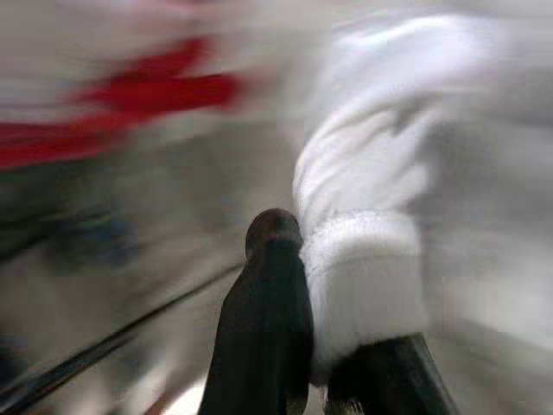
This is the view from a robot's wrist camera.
the spot at pixel <321, 258> distance from lens (cm)	6.4
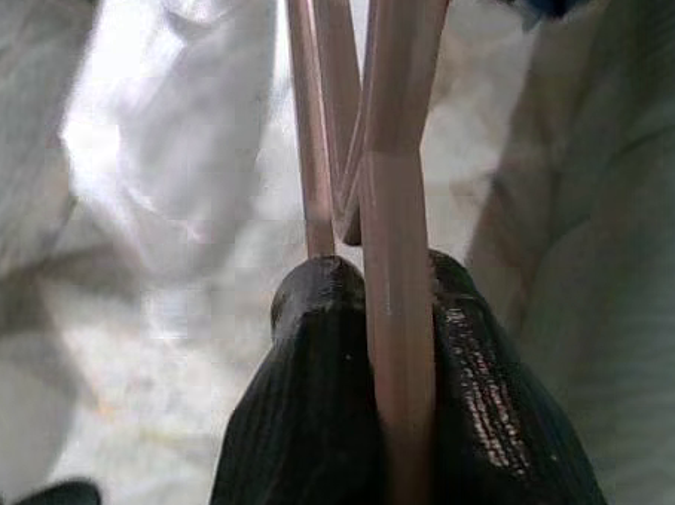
the spot at pixel <397, 450> distance from lens (cm)	6.2
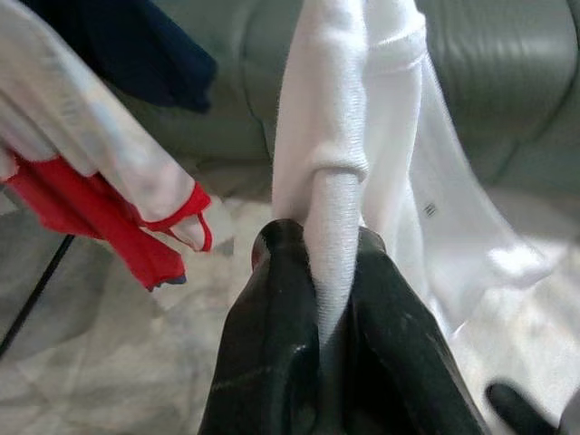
the spot at pixel <131, 341> distance from lens (cm)	78.2
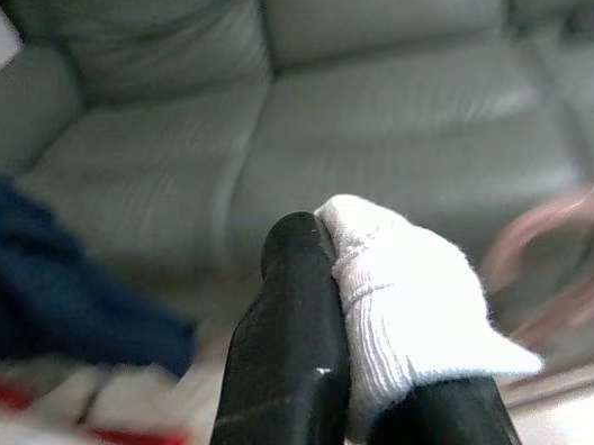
the spot at pixel <480, 299> distance from lens (cm)	6.6
